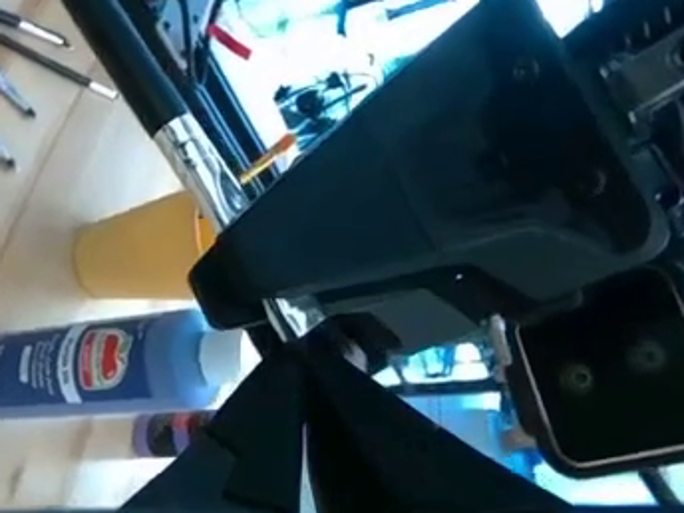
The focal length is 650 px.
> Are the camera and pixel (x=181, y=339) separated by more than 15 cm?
yep
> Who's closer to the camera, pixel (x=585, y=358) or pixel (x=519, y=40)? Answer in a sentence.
Pixel (x=519, y=40) is closer.
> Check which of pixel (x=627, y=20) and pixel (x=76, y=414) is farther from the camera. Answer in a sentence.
Pixel (x=76, y=414) is farther.
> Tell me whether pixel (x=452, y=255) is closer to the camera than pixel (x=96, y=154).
yep
